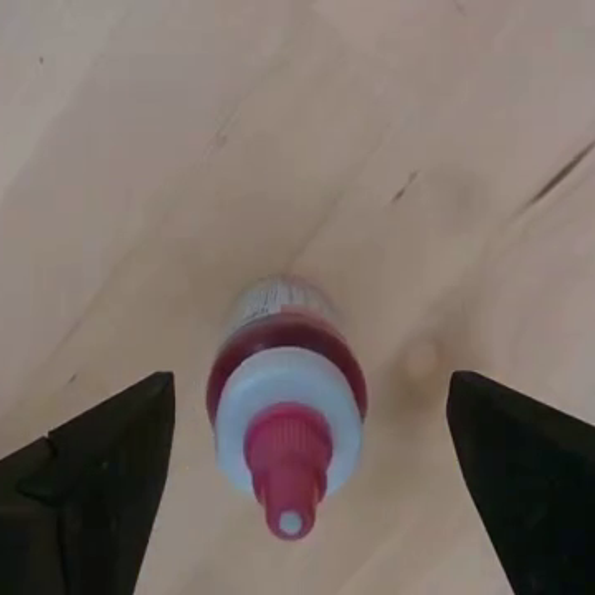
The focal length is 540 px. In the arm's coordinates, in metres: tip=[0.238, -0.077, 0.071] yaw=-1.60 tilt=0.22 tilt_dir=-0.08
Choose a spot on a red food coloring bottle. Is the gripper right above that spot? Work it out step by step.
Red food coloring bottle: pixel (288, 394)
Where the gripper would land: (295, 396)
Offset right in the image ≈ -0.002 m
Offset up in the image ≈ 0.001 m
Image right, in the arm's axes = (cos(yaw), sin(yaw)) = (cos(-1.60), sin(-1.60)) = (-0.029, -1.000)
Image up, in the arm's axes = (-sin(yaw), cos(yaw)) = (1.000, -0.029)
Move = offset right · image right + offset up · image up = -0.002 · (-0.029, -1.000) + 0.001 · (1.000, -0.029) = (0.001, 0.002) m
New position = tip + move = (0.238, -0.077) + (0.001, 0.002) = (0.239, -0.075) m
Distance to move = √(0.001² + 0.002²) = 0.002 m
Lined up (within 0.02 m)? 0.002 < 0.02, so yes
